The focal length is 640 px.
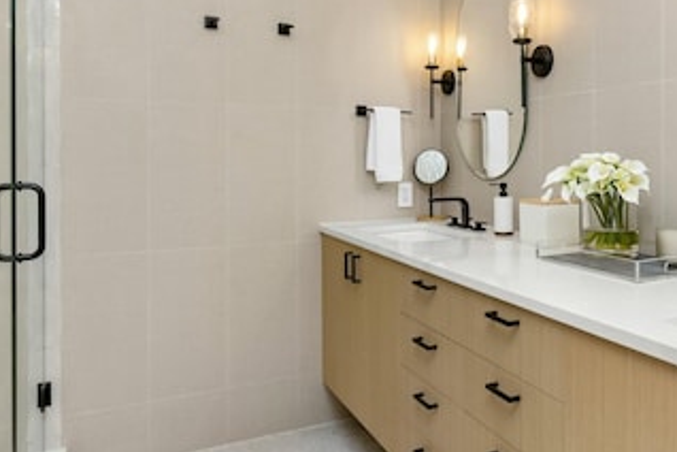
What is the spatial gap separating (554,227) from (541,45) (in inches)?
29.9

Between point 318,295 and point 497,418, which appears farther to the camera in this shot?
point 318,295

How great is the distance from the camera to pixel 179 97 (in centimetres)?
274

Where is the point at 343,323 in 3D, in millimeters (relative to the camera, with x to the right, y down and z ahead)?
(41, 392, 2754)

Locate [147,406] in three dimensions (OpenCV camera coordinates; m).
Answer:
(-0.73, 0.70, 2.83)

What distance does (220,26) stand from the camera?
276 centimetres

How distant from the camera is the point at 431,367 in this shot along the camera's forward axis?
1.96 meters

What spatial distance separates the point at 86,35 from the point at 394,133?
4.29 feet

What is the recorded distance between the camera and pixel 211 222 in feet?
9.31

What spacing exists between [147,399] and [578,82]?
6.86 ft

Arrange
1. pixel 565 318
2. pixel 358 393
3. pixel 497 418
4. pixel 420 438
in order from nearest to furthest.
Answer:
1. pixel 565 318
2. pixel 497 418
3. pixel 420 438
4. pixel 358 393

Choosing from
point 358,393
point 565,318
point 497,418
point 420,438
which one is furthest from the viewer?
point 358,393

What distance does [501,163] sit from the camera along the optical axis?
2613 millimetres

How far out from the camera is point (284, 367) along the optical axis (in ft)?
9.85

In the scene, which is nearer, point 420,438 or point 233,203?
point 420,438

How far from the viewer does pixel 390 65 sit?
119 inches

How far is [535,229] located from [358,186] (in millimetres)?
1154

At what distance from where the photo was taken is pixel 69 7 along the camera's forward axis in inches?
102

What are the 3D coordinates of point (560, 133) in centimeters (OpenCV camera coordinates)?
(82, -34, 223)

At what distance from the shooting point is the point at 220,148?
2.81m

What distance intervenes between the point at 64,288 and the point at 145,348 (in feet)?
1.26

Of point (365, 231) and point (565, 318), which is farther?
point (365, 231)

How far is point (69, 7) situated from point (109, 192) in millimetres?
721
